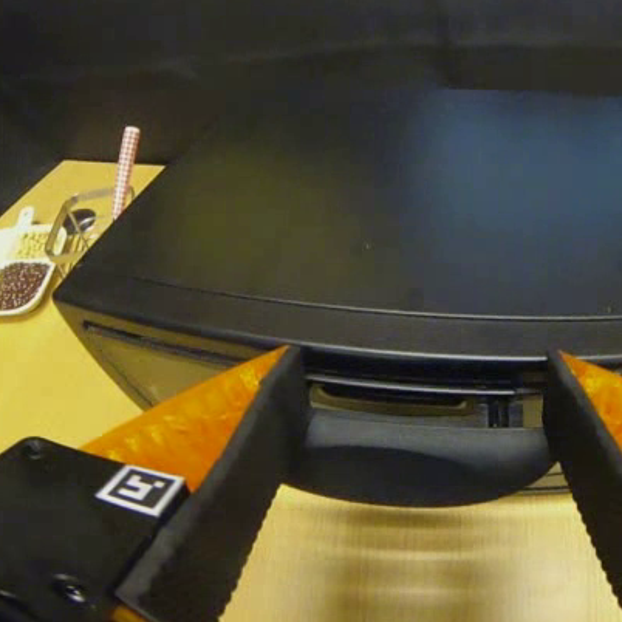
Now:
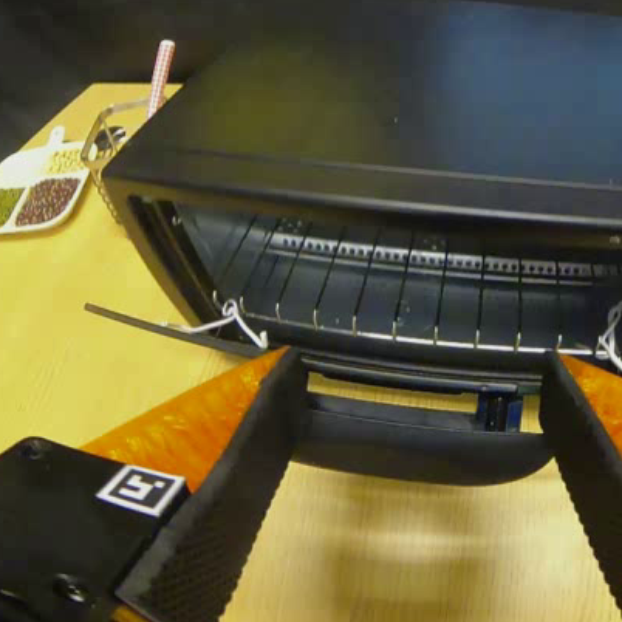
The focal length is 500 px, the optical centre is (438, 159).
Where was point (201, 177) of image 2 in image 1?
[159, 313]
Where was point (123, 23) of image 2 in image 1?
[89, 100]
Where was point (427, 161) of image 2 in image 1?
[405, 298]
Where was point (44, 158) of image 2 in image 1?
[13, 240]
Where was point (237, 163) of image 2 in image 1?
[196, 298]
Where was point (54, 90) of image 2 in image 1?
[24, 166]
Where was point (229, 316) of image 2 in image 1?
hidden
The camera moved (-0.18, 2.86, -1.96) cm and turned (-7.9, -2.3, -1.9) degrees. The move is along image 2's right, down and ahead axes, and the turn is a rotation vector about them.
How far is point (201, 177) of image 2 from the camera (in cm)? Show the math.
In image 1: (159, 313)
Lens distortion: too large to triangulate
Depth by eye ≈ 17.1 cm
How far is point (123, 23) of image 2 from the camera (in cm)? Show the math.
In image 1: (89, 100)
Lens distortion: too large to triangulate
Depth by eye ≈ 53.1 cm
